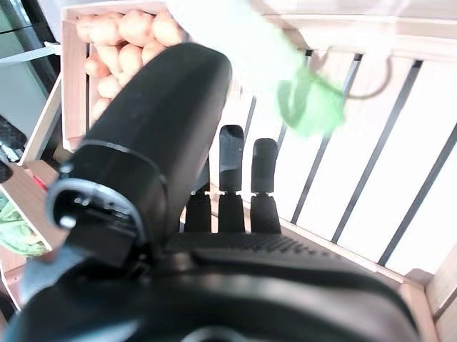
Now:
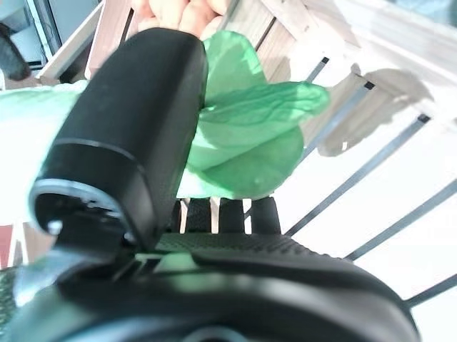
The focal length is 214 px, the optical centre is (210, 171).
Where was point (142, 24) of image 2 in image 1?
[100, 85]
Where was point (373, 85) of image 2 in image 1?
[308, 51]
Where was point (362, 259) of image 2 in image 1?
[367, 179]
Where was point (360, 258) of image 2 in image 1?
[365, 179]
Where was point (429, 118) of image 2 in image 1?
[357, 55]
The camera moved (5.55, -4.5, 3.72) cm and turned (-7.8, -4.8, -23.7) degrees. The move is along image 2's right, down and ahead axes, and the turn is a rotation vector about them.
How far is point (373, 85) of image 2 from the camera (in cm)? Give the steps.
In image 1: (308, 51)
Lens distortion: small
With the camera's turn undone = (308, 51) rotated by (7.8, 4.8, 23.7) degrees = (392, 65)
Parallax in y = 65 - 85 = -20 px
Pixels from centre = 65 - 171 = -106 px
Depth = (focal length · move down - pixels from centre · move ahead) / parallax = (214 · (-4.5) - (-106) · 3.72) / (-20) = (-963 - (-394.32)) / (-20) = -568.68 / (-20) = 28.4 cm
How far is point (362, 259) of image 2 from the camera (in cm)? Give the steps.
In image 1: (367, 179)
Lens distortion: small
With the camera's turn undone = (367, 179) rotated by (7.8, 4.8, 23.7) degrees = (381, 220)
Parallax in y = 220 - 259 = -39 px
Pixels from centre = 220 - 171 = 49 px
Depth = (focal length · move down - pixels from centre · move ahead) / parallax = (214 · (-4.5) - 49 · 3.72) / (-39) = (-963 - 182.28) / (-39) = -1145.28 / (-39) = 29.4 cm
